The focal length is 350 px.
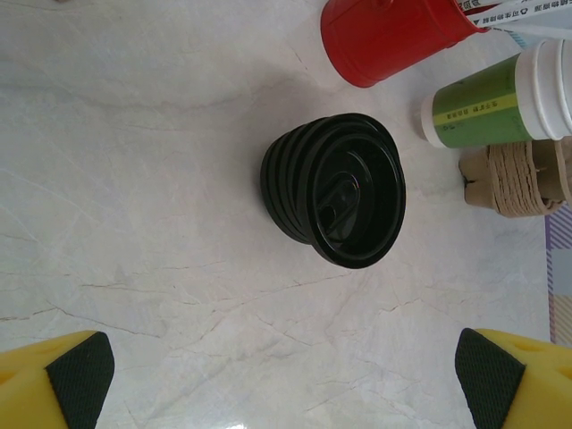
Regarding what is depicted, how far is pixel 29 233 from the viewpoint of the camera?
17.9 cm

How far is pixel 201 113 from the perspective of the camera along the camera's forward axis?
244mm

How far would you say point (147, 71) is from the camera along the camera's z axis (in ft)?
0.73

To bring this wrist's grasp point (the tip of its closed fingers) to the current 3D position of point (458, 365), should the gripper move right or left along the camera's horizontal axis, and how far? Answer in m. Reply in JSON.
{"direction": "right", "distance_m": 0.046}

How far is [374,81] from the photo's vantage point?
34.1 centimetres

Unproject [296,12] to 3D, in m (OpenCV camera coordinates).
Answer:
(0.013, -0.178, 0.306)

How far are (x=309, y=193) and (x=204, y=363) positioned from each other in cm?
13.1

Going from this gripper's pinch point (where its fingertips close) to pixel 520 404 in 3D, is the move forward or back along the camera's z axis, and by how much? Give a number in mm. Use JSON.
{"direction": "back", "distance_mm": 23}

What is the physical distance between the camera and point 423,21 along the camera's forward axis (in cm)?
25.8

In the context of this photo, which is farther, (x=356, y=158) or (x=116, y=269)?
(x=356, y=158)

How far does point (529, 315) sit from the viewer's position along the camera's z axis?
1.828ft

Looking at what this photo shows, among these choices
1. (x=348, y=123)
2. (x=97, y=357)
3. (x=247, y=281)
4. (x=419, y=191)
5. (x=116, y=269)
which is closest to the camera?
(x=97, y=357)

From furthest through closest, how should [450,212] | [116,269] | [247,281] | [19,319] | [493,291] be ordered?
1. [493,291]
2. [450,212]
3. [247,281]
4. [116,269]
5. [19,319]

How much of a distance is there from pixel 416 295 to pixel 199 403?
0.25 meters

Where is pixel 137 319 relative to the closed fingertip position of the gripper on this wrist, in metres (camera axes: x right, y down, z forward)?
(-0.086, 0.026, 0.114)

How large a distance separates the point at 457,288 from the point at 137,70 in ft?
1.35

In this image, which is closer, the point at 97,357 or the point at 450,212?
the point at 97,357

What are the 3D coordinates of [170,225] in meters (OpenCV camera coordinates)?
(-0.071, 0.006, 0.224)

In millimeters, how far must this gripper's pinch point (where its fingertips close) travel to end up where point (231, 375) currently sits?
169

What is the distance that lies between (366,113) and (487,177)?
0.605ft

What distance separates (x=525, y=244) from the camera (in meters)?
0.57

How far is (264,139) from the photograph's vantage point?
274 mm

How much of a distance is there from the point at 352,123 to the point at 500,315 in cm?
42.8

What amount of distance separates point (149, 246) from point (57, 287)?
52 millimetres

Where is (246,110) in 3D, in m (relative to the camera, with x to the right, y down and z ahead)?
(-0.026, -0.080, 0.266)

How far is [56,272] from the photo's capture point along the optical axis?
0.607ft
